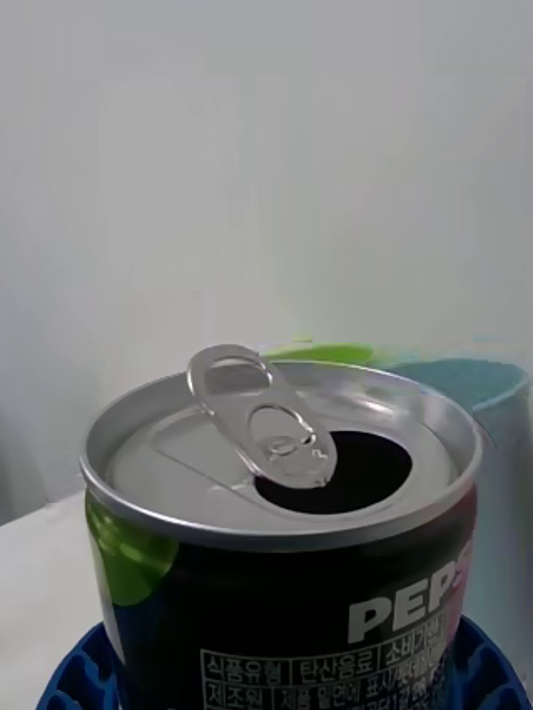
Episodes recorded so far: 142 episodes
Let me know the depth of the surface at (279, 27). Use mm. approximately 628 millimetres
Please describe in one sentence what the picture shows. The picture shows a close view of an opened, mostly black Pepsi can with Korean text on its side, with a blue object beneath it and a light blue object behind it.
the depth at the point at (495, 515), in mm? approximately 404 millimetres
camera to the surface at (77, 600) longer than camera to the surface at (114, 239)? Return a boolean. false
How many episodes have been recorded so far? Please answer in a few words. 142 episodes
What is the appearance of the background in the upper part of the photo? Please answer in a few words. A plain, pale grey wall
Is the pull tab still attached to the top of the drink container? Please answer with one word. Yes
